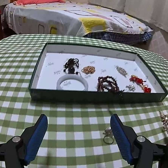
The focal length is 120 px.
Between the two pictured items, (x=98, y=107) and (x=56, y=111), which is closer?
(x=56, y=111)

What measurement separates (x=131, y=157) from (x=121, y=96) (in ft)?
0.559

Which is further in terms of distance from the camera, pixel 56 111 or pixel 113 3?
pixel 113 3

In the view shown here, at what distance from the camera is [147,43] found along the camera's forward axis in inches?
61.28

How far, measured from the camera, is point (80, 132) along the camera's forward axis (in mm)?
180

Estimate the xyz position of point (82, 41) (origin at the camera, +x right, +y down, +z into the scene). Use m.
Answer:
(-0.004, -0.202, 0.519)

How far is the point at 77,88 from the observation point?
25.4 centimetres

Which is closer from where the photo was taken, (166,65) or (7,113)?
(7,113)

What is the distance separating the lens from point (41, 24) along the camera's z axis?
0.772 m

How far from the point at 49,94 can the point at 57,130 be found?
2.60 inches

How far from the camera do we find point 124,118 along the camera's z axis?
0.214 meters

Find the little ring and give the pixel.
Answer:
(108, 136)

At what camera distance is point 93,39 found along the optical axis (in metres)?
0.560

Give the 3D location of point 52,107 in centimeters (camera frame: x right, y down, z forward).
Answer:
(-5.8, 4.4, 20.7)

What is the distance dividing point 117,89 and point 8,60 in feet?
1.050

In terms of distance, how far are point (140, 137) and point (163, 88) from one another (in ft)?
0.855

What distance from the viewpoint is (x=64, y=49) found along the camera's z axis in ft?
1.172

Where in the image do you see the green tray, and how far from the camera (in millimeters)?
(94, 95), 212 millimeters

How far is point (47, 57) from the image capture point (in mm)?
331
